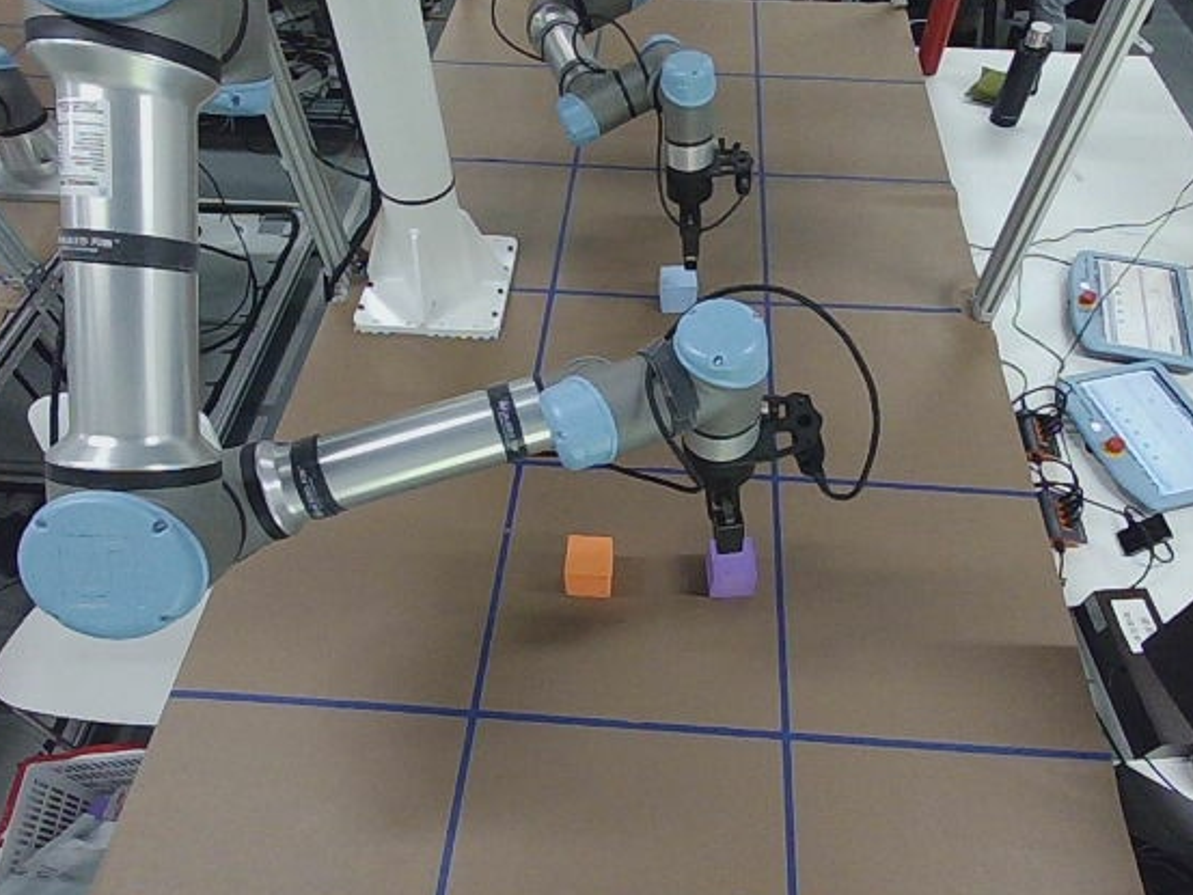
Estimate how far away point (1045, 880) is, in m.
0.909
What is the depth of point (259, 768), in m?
0.977
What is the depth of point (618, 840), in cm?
93.1
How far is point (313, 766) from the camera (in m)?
0.979
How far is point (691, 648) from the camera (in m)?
1.067
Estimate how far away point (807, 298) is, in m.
1.479
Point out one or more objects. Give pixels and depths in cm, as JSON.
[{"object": "green cloth", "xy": [991, 80], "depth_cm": 203.3}, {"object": "white laundry basket", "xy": [48, 792], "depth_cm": 161.9}, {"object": "black water bottle", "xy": [1017, 87], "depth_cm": 192.8}, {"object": "aluminium frame post", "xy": [1120, 24], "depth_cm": 101.9}]
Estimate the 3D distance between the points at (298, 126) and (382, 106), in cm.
18.0
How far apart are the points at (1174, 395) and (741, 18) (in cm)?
142.2
